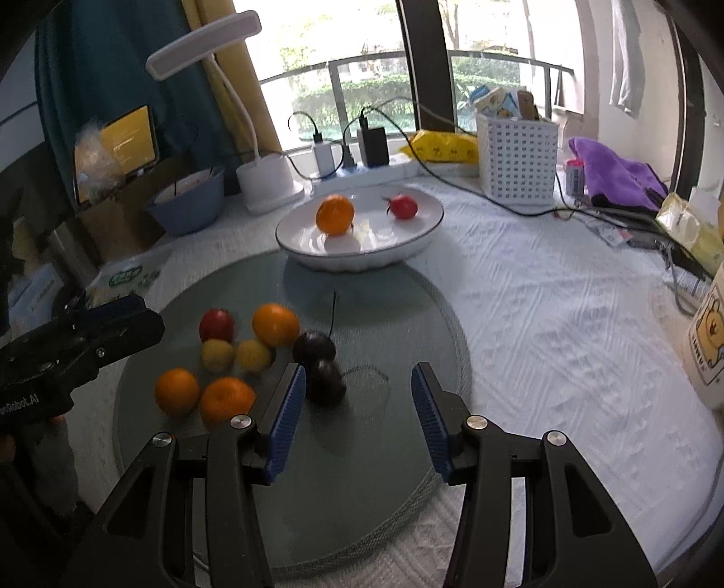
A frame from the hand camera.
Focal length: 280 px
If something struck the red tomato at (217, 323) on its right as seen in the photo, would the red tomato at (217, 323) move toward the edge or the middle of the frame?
the edge
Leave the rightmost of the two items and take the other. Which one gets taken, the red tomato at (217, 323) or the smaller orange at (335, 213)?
the red tomato
